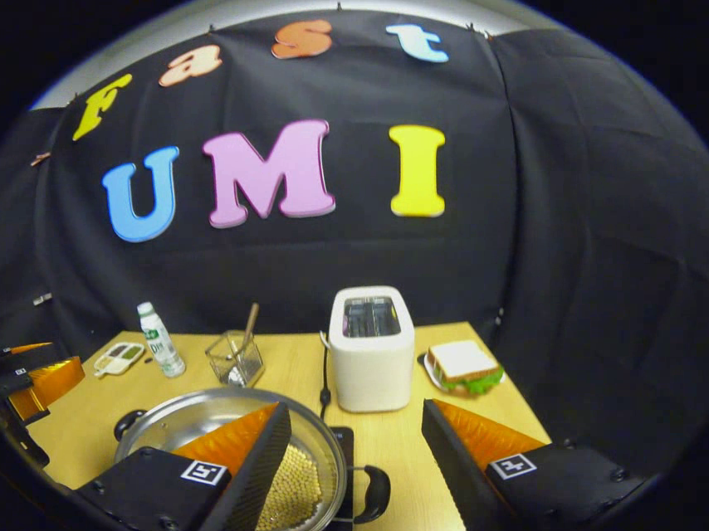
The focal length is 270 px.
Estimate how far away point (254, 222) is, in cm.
70.7
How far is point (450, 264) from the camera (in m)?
0.812
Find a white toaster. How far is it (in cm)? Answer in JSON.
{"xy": [371, 350], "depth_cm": 36.4}
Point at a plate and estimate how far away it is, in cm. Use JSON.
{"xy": [437, 378], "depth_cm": 46.9}
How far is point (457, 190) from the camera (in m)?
0.720
